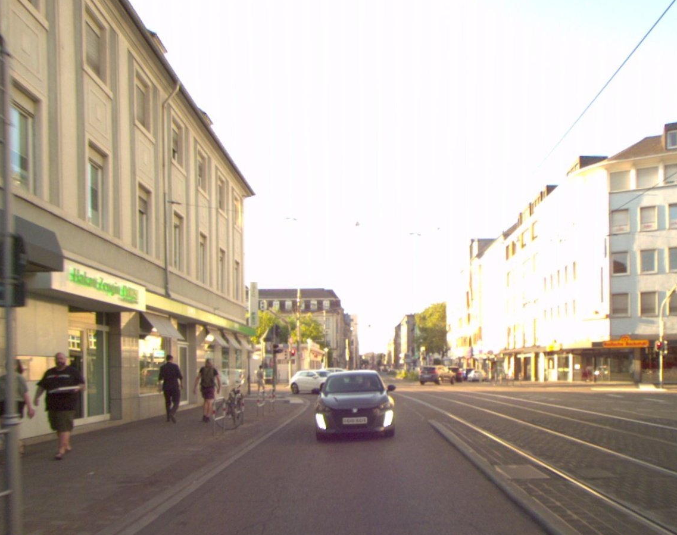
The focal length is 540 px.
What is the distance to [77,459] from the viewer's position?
9508mm

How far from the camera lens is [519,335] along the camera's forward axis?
2325 inches

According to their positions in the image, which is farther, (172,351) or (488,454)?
(172,351)

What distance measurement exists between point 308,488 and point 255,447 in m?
4.43

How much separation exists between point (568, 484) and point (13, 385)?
868cm

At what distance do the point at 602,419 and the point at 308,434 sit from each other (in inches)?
328

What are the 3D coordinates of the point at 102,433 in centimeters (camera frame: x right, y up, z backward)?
(-582, -413, -1320)

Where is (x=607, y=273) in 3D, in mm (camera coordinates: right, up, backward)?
(19898, -566, -39799)

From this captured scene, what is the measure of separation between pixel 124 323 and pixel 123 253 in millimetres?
1927

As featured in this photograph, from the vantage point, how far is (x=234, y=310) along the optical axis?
27.4 meters

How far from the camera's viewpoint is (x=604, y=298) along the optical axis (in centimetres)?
3961

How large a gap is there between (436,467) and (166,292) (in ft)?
41.3

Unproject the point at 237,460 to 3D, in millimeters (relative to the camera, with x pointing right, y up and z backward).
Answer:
(-1912, -3648, -9889)

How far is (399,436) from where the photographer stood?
467 inches

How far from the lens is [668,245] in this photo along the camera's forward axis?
38.3 m

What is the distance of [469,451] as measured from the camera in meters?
9.28

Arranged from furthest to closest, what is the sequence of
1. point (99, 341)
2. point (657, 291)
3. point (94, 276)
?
point (657, 291) > point (99, 341) > point (94, 276)

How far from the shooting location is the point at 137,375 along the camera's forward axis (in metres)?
15.6

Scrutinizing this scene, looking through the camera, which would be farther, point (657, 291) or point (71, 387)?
point (657, 291)

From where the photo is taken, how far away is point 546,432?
1190 centimetres

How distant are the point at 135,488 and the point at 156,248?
11497 millimetres

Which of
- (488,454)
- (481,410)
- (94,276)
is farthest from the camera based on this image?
(481,410)

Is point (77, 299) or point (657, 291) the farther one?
point (657, 291)
